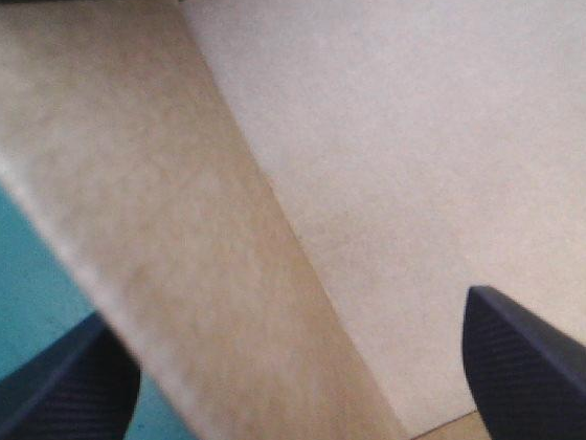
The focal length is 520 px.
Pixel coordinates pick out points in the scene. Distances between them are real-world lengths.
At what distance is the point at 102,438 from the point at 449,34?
15.2 centimetres

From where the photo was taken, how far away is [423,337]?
0.638 ft

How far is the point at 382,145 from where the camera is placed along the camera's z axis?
0.586 ft

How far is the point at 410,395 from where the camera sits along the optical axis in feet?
0.656

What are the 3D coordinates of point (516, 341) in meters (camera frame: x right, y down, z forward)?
(0.040, 0.022, 0.095)

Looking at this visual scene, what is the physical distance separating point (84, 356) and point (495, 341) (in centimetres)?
7.7

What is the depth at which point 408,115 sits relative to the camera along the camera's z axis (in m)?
0.176

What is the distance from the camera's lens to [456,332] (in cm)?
19.4

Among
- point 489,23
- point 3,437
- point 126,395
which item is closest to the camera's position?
point 3,437

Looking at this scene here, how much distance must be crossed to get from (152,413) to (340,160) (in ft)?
0.403

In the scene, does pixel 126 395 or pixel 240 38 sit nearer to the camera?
pixel 126 395

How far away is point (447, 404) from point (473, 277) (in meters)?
0.051

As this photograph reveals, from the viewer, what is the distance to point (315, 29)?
0.560 ft

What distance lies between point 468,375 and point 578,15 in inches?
4.93

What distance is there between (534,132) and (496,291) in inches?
3.39

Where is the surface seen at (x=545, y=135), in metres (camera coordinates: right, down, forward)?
(0.086, -0.029, 0.177)

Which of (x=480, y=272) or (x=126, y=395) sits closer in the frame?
(x=126, y=395)

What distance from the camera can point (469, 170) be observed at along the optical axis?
0.180m

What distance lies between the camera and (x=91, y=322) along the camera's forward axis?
0.105 m

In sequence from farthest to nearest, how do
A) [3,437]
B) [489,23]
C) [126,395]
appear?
[489,23] > [126,395] > [3,437]

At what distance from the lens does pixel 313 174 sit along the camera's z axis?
0.181m

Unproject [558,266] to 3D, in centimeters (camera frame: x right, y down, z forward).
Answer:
(9.4, 1.6, 18.7)
